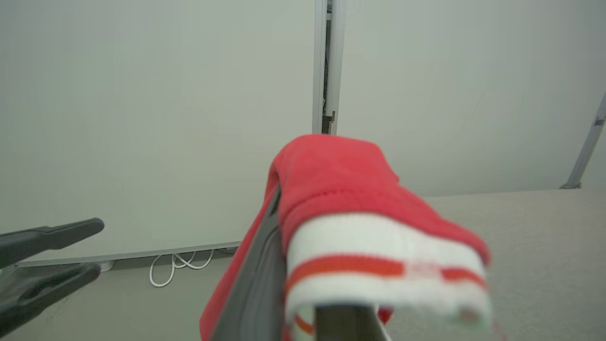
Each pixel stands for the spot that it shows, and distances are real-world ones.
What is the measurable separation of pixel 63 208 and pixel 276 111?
66.5cm

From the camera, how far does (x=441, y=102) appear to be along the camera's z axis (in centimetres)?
71.8

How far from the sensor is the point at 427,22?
61.7 cm

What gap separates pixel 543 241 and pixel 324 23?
2.047ft

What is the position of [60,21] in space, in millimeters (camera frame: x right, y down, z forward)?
(-535, -329, 478)

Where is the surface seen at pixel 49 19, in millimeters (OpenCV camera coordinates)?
(-558, -333, 471)

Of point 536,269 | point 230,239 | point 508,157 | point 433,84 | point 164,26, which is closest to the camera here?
point 536,269

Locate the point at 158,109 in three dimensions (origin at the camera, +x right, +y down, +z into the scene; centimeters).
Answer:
(-36.4, -15.4, 58.6)

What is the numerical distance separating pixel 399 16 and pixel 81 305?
1.20 meters

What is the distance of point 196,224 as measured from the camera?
729mm

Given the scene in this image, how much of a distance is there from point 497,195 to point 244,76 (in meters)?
0.65

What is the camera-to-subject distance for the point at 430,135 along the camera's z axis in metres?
0.76

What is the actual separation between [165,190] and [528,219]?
0.84 meters

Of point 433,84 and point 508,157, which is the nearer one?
point 433,84

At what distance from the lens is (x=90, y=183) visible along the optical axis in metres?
0.62

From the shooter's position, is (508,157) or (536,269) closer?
(536,269)

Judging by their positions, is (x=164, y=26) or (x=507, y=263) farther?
(x=164, y=26)

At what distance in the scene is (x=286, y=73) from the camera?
2.008ft

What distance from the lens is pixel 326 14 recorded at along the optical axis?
58.1 centimetres

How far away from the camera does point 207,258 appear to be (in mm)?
818

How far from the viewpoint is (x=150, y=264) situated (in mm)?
783

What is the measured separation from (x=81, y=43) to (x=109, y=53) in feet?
0.20

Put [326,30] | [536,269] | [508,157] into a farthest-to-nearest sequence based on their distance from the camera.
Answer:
1. [508,157]
2. [326,30]
3. [536,269]
